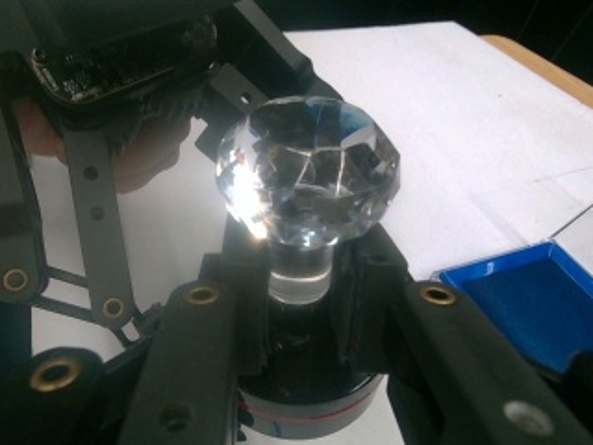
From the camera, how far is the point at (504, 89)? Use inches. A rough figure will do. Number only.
17
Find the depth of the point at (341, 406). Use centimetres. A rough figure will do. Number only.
9
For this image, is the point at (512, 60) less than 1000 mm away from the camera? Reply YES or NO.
YES
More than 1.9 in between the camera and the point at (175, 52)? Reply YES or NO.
YES
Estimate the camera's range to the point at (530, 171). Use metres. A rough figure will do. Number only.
0.33
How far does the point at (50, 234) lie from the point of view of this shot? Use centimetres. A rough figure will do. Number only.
21
